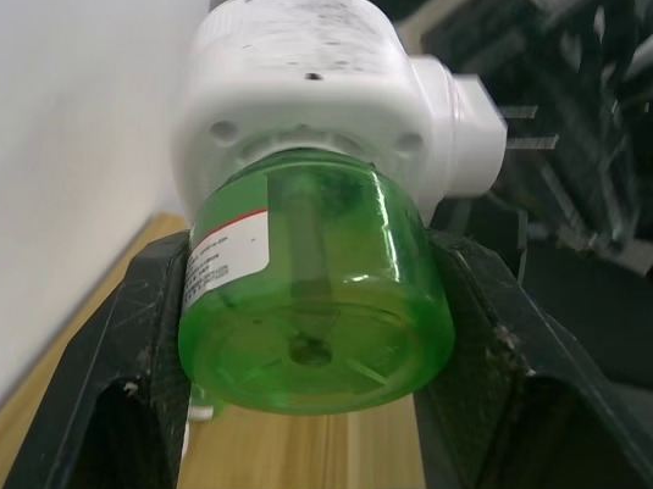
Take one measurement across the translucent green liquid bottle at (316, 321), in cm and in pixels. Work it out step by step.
Physical span ≈ 4.6 cm
Endpoints: (316, 150), (316, 414)
Span in pixels = 414 - 150 = 264 px
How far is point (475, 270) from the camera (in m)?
0.07
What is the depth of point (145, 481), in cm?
6.6
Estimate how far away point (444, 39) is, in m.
0.15
